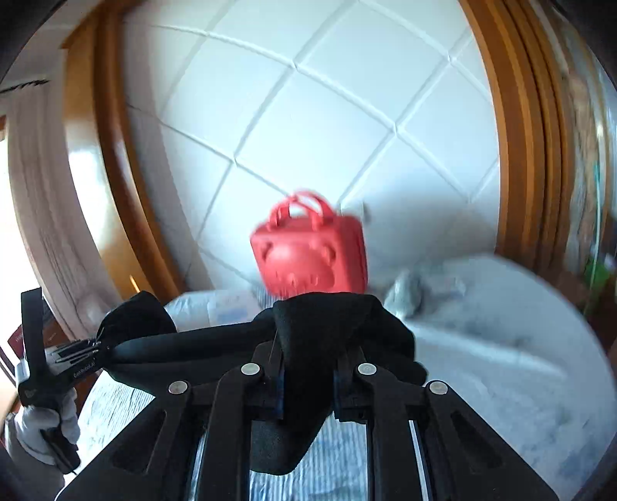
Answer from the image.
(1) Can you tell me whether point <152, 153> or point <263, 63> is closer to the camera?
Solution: Point <263, 63>.
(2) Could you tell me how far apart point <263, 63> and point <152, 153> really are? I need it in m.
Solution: About 0.590 meters.
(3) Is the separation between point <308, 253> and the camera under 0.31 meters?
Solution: No.
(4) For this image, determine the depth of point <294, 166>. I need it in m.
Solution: About 0.796 meters.
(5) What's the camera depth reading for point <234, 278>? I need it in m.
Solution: About 1.043 meters.
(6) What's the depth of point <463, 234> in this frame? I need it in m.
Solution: About 0.838 meters.
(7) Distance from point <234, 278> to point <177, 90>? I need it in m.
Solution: About 0.871 meters.
